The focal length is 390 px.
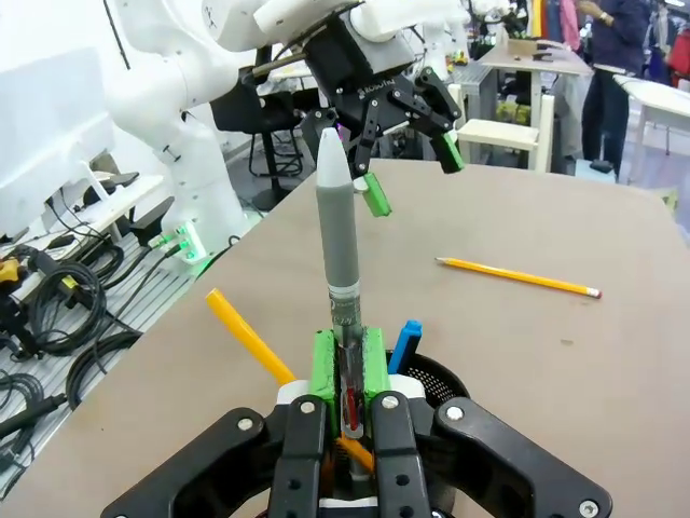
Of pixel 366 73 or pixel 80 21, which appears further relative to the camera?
pixel 80 21

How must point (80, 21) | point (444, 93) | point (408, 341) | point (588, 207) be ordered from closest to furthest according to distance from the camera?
point (408, 341) < point (444, 93) < point (588, 207) < point (80, 21)

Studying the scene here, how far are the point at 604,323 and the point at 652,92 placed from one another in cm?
161.0

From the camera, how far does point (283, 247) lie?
0.480 m

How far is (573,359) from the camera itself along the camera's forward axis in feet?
0.932

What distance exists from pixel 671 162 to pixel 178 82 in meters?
3.998

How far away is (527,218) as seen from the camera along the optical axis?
1.531ft

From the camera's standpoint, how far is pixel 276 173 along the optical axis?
2580 mm

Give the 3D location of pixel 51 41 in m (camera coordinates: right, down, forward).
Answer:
(-1.647, -1.262, 1.443)

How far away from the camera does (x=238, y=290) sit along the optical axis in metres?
0.418

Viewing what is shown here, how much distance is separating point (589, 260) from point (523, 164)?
2.374 meters

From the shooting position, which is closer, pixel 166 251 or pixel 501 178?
pixel 501 178

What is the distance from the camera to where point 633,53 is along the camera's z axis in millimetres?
1552

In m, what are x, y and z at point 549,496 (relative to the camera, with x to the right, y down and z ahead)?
(0.042, 0.047, 0.063)

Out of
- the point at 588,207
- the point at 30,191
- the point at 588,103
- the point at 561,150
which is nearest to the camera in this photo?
the point at 588,207

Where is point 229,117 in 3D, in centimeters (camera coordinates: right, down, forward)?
(-72.7, -93.3, 222.3)

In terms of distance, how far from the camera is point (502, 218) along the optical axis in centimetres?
47.2

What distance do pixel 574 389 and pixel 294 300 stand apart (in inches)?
10.81

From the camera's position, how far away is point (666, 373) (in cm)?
24.6

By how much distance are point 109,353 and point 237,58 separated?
0.566 metres

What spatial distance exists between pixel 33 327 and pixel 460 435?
2.641 ft

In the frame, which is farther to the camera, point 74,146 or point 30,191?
point 74,146

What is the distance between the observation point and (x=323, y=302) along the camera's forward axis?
1.271ft
